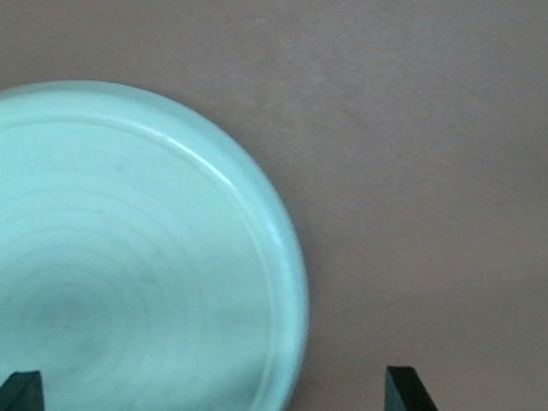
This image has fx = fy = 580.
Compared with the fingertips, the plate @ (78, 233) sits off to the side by 5.3 centimeters left.
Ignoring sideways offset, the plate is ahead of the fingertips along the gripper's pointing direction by 4.6 centimeters.
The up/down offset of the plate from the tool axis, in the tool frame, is 3.2 centimeters up.
